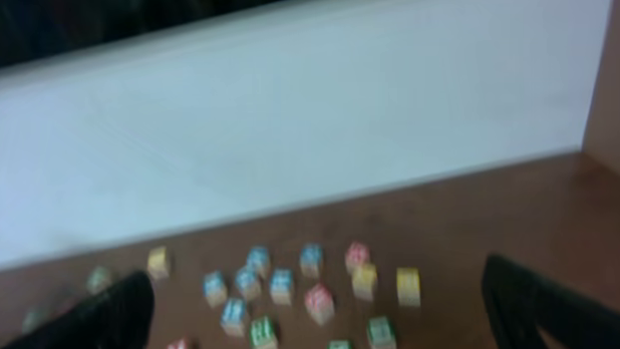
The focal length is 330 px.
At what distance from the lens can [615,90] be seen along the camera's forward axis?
580 millimetres

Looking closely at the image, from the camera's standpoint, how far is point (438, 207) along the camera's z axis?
2.039 feet

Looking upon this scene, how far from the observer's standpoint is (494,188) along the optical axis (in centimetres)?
63.8

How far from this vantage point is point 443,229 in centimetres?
57.4

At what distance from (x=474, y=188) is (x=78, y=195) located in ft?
2.60

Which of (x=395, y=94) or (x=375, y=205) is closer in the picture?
(x=395, y=94)

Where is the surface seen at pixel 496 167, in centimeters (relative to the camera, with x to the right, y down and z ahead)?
(39.3, -1.4, 68.6)

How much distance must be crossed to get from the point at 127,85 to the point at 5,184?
34.1 centimetres

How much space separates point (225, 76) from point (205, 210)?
29.3 centimetres

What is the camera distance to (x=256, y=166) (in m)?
0.64

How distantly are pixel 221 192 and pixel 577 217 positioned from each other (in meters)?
0.64

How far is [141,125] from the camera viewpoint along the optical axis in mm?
579

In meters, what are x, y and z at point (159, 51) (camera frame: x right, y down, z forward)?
(-0.243, -0.198, 0.516)

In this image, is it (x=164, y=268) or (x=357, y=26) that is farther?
(x=164, y=268)

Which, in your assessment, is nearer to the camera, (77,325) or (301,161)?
(77,325)

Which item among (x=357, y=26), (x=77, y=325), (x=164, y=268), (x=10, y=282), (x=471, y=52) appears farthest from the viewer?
(x=10, y=282)

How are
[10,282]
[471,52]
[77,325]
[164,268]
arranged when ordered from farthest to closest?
1. [10,282]
2. [164,268]
3. [471,52]
4. [77,325]

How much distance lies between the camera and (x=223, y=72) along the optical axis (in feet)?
1.77

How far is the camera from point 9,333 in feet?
1.85

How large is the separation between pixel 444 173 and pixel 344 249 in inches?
11.18

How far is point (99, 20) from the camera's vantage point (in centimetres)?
53.9

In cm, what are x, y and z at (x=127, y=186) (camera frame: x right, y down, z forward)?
(-36.4, 2.3, 64.5)

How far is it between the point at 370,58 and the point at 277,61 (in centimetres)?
15.7
